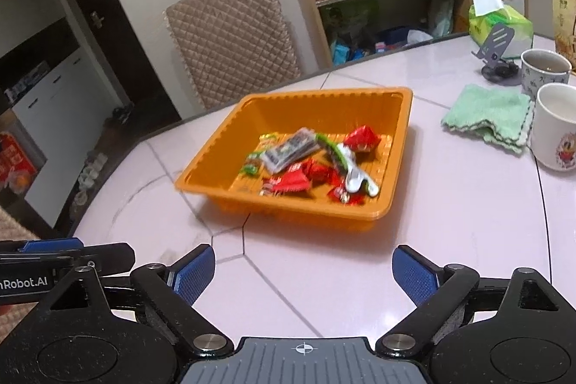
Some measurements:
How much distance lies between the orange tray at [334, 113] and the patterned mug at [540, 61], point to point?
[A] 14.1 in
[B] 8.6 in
A

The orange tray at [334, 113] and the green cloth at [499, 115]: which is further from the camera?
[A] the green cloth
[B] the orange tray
B

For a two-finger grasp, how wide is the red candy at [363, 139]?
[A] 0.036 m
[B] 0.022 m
A

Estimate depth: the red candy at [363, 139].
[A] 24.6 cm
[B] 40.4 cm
B

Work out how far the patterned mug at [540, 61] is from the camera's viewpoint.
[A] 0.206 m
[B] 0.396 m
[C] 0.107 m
B

